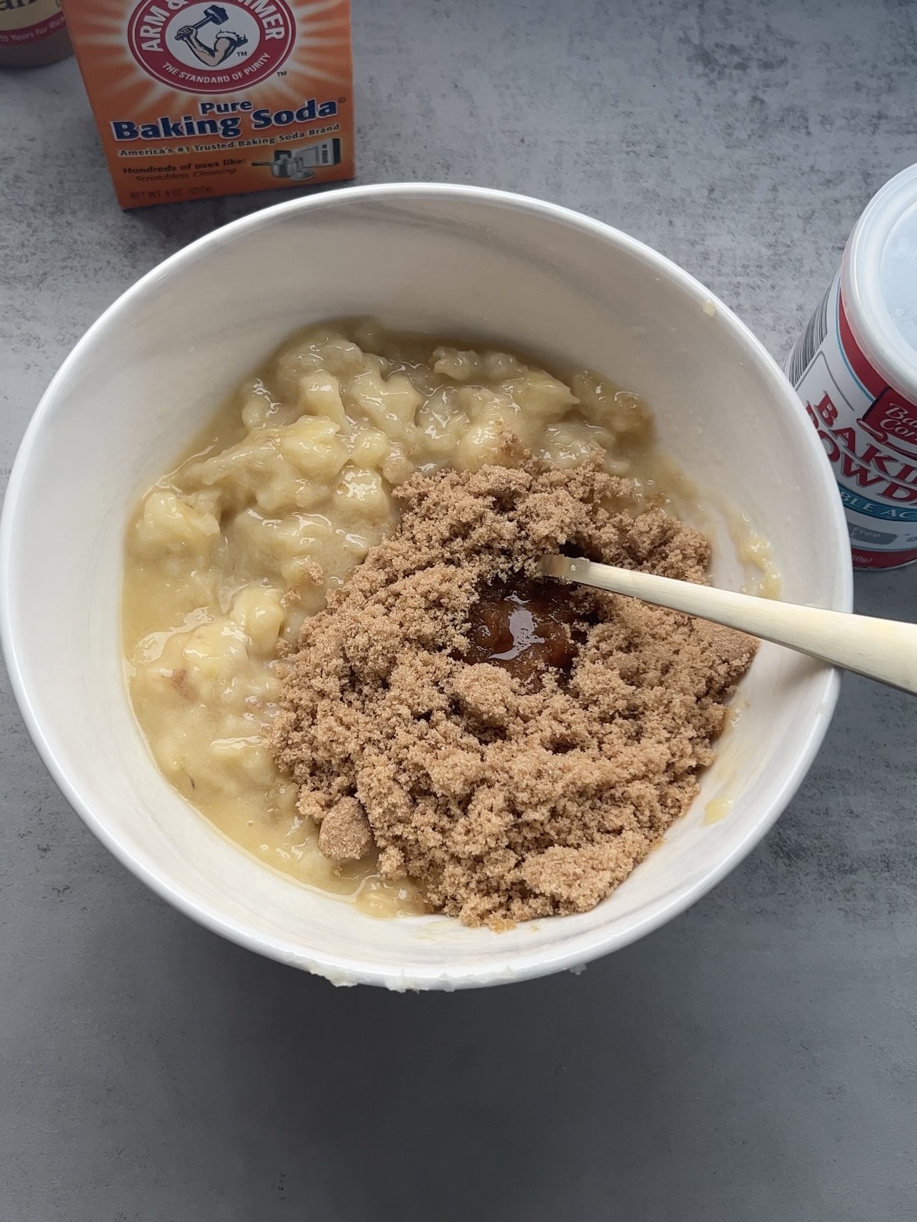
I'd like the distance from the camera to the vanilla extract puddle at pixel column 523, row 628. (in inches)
Around 15.0 in.
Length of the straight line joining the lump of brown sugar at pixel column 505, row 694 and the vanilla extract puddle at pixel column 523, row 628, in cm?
Around 2.4 cm.
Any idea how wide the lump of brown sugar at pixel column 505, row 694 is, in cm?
Around 11.1 cm.
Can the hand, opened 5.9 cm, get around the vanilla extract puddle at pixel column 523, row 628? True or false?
True.
